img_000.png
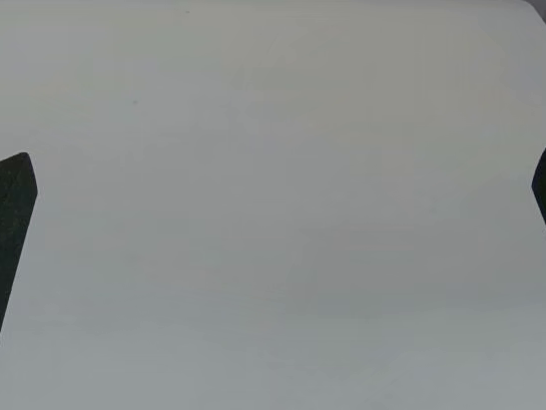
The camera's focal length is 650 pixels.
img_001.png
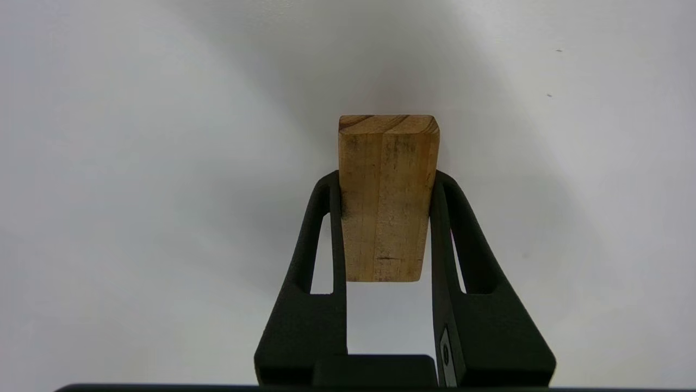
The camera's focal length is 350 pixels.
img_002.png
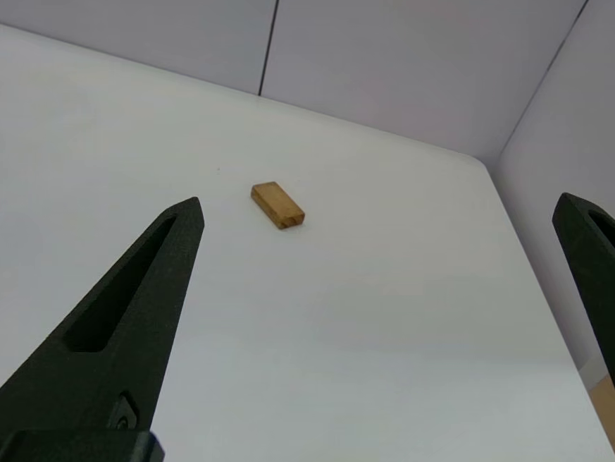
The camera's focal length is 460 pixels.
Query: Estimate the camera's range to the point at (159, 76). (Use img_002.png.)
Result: 26.0 inches
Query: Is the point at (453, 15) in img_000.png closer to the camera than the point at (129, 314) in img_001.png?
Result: no
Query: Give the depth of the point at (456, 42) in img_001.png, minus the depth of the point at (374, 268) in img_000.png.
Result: -9.9 inches
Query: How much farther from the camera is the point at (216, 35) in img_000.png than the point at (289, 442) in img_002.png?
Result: 12.2 inches
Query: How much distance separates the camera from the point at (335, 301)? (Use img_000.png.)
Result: 14.5 inches
